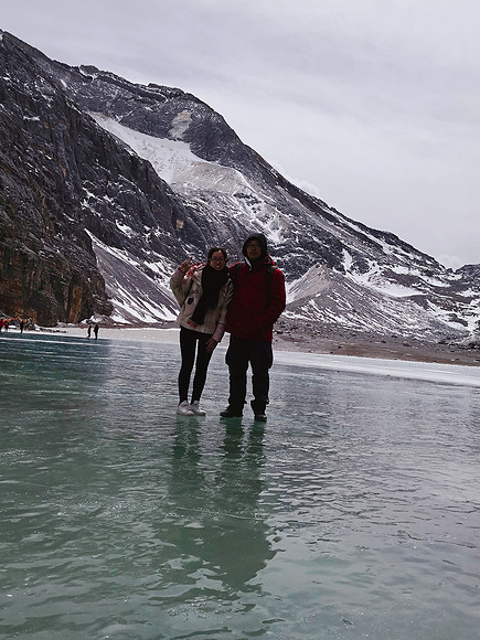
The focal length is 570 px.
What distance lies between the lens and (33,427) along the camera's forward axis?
5909mm

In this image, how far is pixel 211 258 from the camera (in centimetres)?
767

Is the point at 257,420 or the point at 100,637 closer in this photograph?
the point at 100,637

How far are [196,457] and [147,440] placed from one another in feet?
2.63

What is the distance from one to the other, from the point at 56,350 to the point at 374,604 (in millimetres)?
25279

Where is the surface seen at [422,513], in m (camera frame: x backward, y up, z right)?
(-3.87, -1.33, 1.25)

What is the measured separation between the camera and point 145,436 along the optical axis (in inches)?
232

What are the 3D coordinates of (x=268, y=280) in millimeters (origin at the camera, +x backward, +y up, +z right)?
(-7611, 521, 384)

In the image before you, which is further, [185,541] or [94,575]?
[185,541]

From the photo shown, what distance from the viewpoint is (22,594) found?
7.35 ft

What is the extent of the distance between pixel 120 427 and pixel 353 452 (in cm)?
256

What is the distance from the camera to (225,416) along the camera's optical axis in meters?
7.83

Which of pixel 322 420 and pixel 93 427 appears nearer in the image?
pixel 93 427

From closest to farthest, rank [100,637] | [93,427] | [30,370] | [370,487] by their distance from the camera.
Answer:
[100,637] < [370,487] < [93,427] < [30,370]

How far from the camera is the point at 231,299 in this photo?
780cm

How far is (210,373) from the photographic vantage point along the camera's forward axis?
17.9 m

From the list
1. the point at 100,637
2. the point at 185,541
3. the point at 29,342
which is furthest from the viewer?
the point at 29,342

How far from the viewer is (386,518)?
3686 millimetres

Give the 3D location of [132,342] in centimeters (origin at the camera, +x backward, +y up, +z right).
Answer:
(-5238, -211, -989)

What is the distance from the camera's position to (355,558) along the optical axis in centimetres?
290

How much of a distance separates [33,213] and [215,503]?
8236 cm

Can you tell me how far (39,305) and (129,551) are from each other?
7086 centimetres

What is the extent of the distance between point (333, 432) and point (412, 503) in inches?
132
